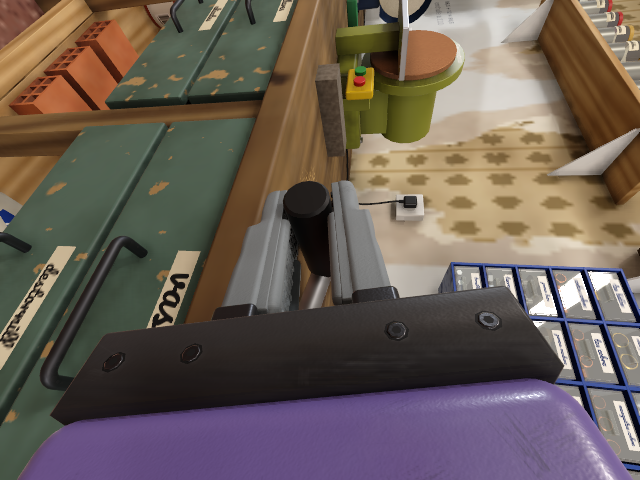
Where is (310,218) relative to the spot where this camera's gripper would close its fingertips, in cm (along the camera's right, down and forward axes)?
(-0.1, 0.6, -3.2)

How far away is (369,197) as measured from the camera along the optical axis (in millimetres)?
1022

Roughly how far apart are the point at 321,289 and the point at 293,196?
6.1cm

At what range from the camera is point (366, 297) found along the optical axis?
7.9 cm

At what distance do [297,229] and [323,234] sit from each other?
0.039ft

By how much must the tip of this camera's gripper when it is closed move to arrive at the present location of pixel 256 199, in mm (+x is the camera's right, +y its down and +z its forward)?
(-57, -23, 130)

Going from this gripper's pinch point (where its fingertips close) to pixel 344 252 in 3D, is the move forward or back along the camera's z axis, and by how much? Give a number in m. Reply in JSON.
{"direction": "back", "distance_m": 0.053}

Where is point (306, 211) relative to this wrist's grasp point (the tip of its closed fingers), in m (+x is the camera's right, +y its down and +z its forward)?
(-0.002, 0.004, -0.032)

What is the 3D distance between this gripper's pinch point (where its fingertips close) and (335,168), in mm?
596

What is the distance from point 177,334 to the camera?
0.069 meters

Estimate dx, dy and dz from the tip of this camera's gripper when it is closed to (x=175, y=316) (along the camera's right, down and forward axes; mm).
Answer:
(-121, 81, 107)

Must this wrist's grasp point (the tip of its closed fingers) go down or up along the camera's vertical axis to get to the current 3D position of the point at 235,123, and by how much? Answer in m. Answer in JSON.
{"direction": "up", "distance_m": 0.137}

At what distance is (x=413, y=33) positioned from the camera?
724mm

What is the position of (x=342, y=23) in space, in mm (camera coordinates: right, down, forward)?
(58, -558, 777)

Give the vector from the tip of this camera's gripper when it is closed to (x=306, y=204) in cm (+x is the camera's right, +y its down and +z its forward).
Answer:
(-0.2, 0.1, -3.0)

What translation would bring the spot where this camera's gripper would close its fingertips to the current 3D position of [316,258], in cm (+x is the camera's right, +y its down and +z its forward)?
(0.1, 2.4, -0.3)

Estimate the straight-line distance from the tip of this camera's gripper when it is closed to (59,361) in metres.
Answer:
0.224

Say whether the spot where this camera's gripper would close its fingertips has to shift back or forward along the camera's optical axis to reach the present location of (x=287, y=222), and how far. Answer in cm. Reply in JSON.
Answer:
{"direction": "back", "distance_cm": 3.0}

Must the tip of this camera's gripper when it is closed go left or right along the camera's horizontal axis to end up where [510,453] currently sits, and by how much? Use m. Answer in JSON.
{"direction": "right", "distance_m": 0.029}
